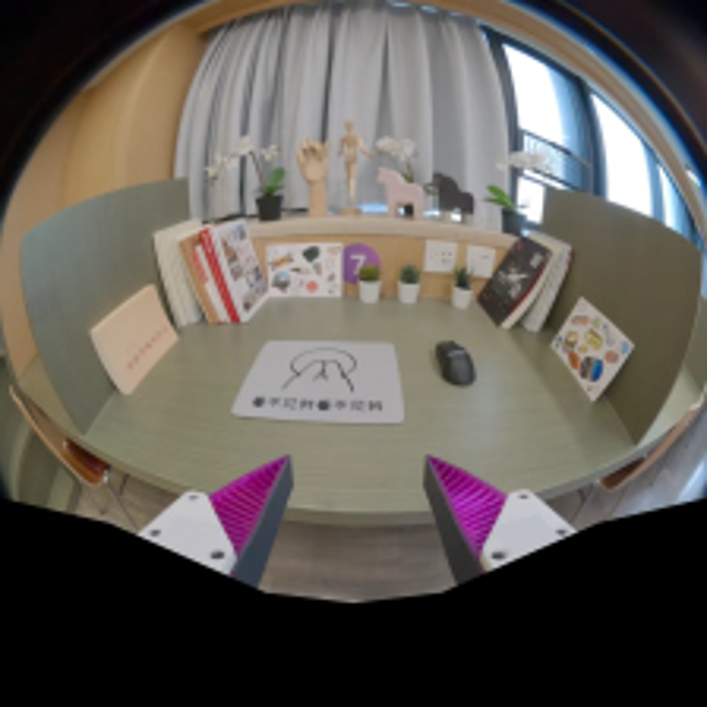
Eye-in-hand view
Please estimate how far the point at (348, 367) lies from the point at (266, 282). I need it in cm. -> 41.0cm.
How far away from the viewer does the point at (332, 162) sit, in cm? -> 81.9cm.
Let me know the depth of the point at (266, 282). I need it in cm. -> 73.0cm.
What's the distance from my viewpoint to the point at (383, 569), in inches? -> 29.0in.
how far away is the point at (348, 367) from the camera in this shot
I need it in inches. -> 18.8in.
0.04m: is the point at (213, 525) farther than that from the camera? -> Yes.
